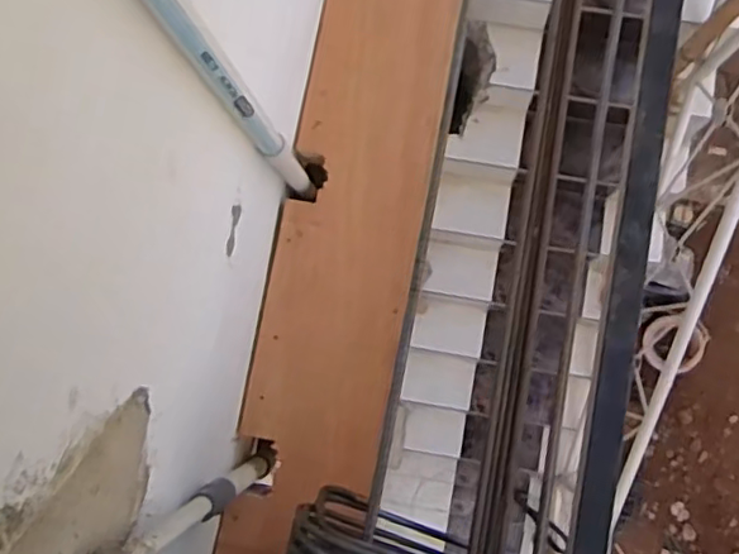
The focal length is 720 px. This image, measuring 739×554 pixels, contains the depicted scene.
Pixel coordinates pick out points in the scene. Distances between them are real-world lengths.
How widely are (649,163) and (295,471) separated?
581 millimetres

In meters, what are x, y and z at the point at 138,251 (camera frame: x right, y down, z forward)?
(-0.171, -0.021, 0.546)

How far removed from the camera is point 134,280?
0.554 m

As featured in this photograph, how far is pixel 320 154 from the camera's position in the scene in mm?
959

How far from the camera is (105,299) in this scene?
1.688 ft

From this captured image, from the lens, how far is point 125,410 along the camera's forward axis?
579 millimetres

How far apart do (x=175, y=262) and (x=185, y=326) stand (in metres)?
0.086

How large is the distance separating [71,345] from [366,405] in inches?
19.48

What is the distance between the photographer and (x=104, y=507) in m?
0.567

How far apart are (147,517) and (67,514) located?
171mm

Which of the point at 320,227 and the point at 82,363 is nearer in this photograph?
the point at 82,363

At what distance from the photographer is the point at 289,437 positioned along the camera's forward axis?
93.1 cm

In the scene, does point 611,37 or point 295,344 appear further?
point 295,344

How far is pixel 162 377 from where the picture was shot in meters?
0.645

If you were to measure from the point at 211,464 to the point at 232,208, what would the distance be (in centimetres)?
30.8

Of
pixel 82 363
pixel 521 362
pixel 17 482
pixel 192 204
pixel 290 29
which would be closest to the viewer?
pixel 17 482

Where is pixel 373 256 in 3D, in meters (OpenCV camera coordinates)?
(0.007, -0.029, 0.935)

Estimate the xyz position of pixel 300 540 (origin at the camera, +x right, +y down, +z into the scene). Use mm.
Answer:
(-61, 237, 676)

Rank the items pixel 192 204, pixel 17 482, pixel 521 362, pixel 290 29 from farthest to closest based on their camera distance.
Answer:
pixel 290 29, pixel 521 362, pixel 192 204, pixel 17 482

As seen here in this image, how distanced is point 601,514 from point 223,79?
2.080ft

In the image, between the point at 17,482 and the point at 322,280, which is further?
the point at 322,280

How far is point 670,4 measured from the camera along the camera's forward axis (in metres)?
0.896

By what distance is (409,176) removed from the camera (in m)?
0.928
